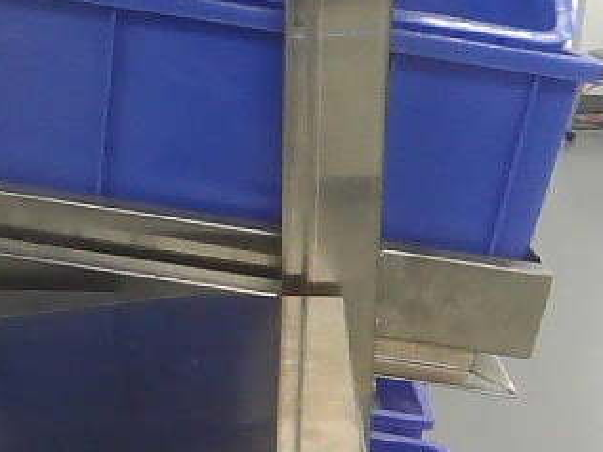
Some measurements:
1. Say the depth of the spot at (275, 187). [metres] Number only.
0.659
2. Work out how far the spot at (411, 224) is from the camera's viewpoint. [metres] Number only.
0.665
3. For the log: distance between the spot at (411, 224) and the spot at (275, 187) (metres)? Number only.
0.098
4. distance from camera to the spot at (392, 42) (metres)? Number only.
0.557
5. Estimate the real-world distance between the spot at (392, 42) and the spot at (124, 6). [metres] Number only.
0.180
6. Say the depth of the spot at (124, 6). [metres] Number only.
0.615
